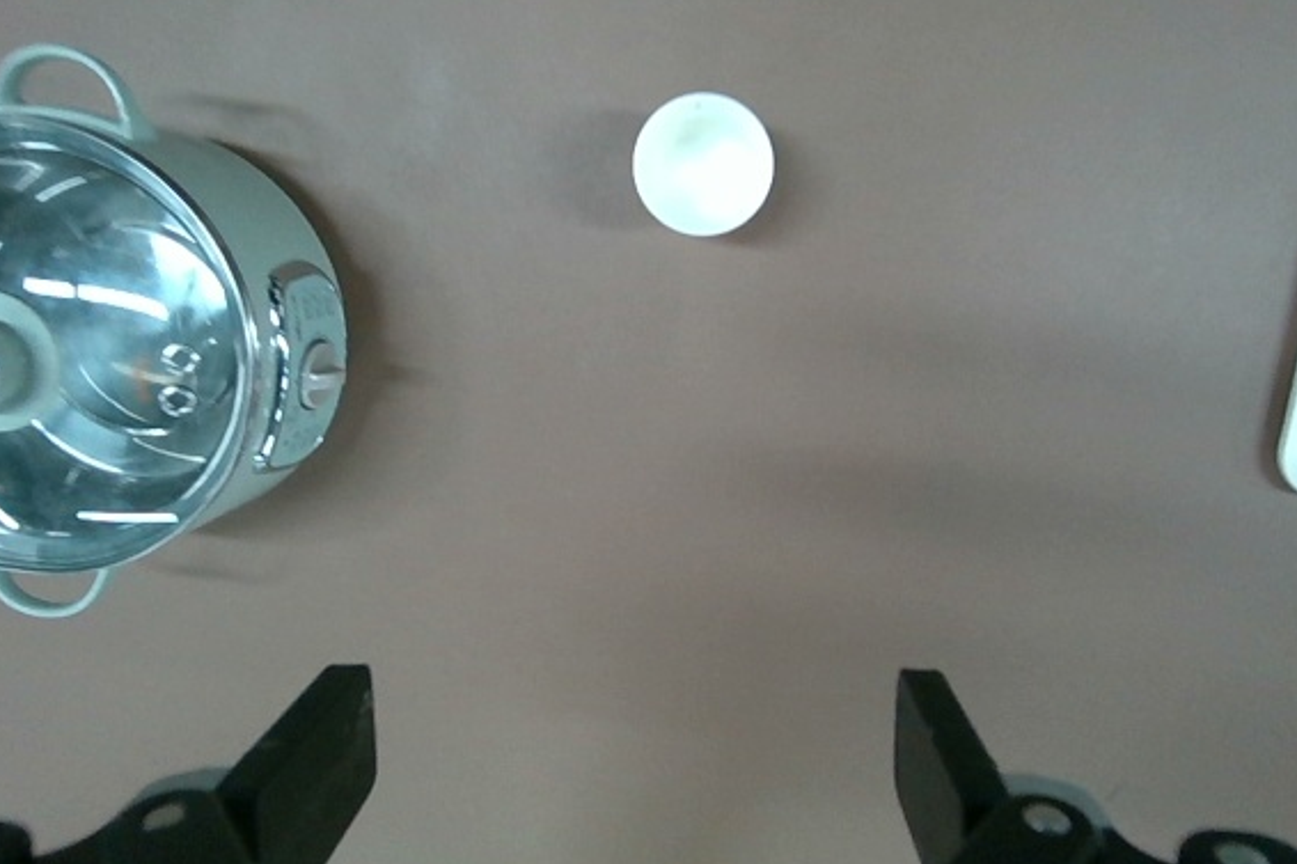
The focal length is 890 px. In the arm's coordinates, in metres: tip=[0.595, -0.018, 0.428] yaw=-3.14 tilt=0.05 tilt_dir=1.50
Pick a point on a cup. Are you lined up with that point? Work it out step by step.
Cup: pixel (702, 163)
Where the gripper would land: (677, 385)
Error right in the image ~ 0.019 m
Error up in the image ~ 0.138 m
Image right, in the arm's axes = (cos(yaw), sin(yaw)) = (cos(-3.14), sin(-3.14)) = (-1.000, -0.002)
Image up, in the arm's axes = (-sin(yaw), cos(yaw)) = (0.002, -1.000)
Move = error right * image right + error up * image up = 0.019 * (-1.000, -0.002) + 0.138 * (0.002, -1.000) = (-0.019, -0.138) m
New position = tip + move = (0.595, -0.018) + (-0.019, -0.138) = (0.576, -0.156) m
Length of the move = sqrt((-0.019)**2 + (-0.138)**2) = 0.139 m
Lined up (within 0.02 m)? 0.139 >= 0.02, so no
